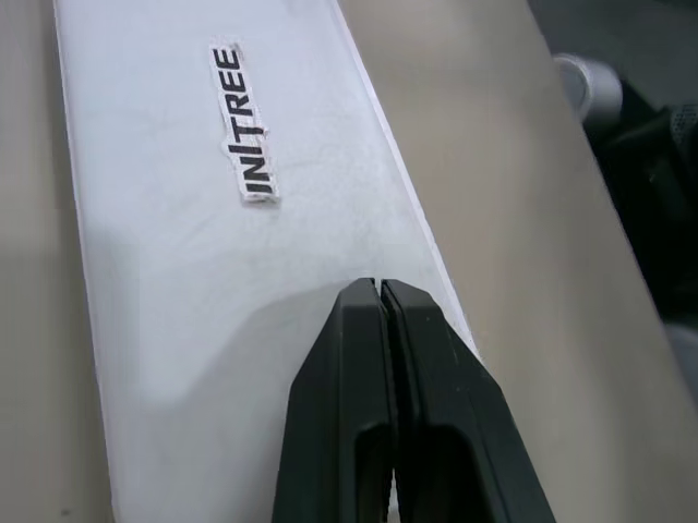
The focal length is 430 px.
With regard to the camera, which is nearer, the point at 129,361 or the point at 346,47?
the point at 129,361

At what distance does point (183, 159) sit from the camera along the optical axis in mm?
108

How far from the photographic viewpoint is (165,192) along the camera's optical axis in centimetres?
10.5

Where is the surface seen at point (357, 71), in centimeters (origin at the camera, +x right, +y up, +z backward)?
(0.2, 5.9, -13.0)

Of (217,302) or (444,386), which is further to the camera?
(217,302)

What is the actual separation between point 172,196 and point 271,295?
3.5 centimetres

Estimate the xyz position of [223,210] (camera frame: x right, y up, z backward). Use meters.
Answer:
(-0.030, 0.012, -0.102)

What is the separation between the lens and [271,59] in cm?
12.4

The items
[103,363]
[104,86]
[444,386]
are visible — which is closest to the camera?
[444,386]

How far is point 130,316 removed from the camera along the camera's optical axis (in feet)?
0.302

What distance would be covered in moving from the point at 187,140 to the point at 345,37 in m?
0.061

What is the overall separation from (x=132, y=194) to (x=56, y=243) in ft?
0.067

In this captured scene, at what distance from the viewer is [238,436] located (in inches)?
3.22

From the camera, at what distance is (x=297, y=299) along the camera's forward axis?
97 mm

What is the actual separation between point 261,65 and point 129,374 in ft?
0.291

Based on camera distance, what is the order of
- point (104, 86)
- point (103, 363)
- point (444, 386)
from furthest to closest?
point (104, 86)
point (103, 363)
point (444, 386)

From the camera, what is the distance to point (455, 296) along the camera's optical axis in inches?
4.41

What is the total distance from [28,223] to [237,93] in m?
0.061

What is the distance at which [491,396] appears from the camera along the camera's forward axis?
64 millimetres

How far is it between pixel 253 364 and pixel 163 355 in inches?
0.77

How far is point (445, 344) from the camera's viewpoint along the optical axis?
2.72 inches

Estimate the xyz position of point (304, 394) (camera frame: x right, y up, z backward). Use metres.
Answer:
(-0.006, -0.019, -0.063)
